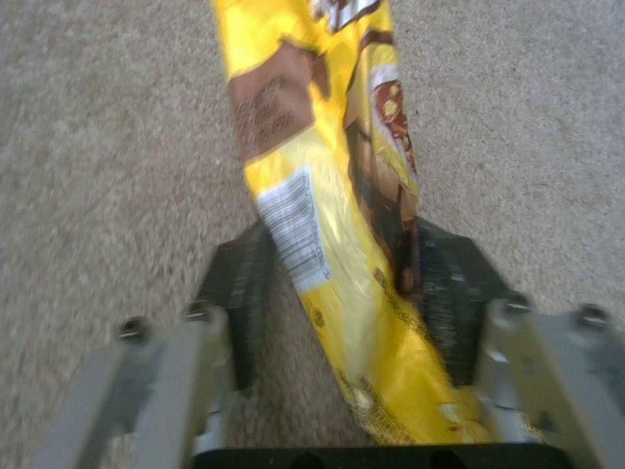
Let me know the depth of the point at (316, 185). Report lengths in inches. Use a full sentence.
The estimated depth of the point at (316, 185) from the camera is 4.5 in.
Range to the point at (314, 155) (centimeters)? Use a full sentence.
The camera is separated from the point at (314, 155) by 11.5 cm.
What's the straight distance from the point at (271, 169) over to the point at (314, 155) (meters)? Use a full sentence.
The point at (271, 169) and the point at (314, 155) sit about 0.017 m from each other.
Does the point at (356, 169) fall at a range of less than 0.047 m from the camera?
no
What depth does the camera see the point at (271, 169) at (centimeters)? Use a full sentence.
The point at (271, 169) is at a depth of 11.9 cm.
